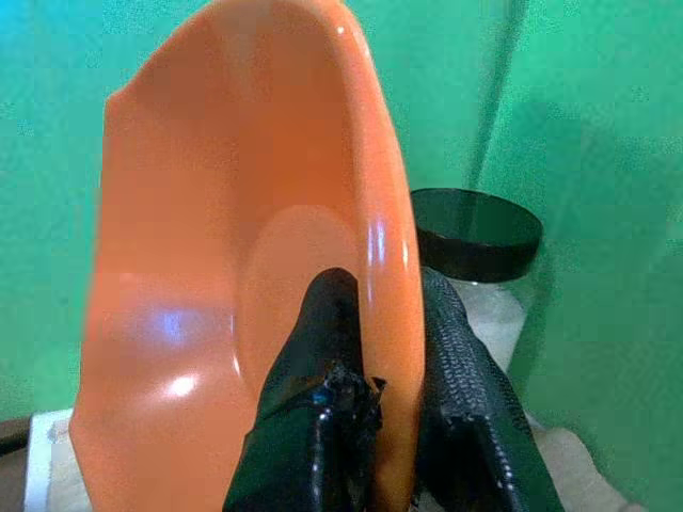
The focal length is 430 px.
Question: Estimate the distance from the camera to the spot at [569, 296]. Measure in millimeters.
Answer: Around 338 millimeters.

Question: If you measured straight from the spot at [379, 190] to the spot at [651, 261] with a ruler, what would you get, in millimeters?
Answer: Around 299 millimeters.

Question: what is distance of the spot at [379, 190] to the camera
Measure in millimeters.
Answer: Around 61 millimeters.

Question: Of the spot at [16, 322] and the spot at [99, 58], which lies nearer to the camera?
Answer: The spot at [99, 58].

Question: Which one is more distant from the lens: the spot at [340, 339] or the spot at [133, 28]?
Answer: The spot at [133, 28].

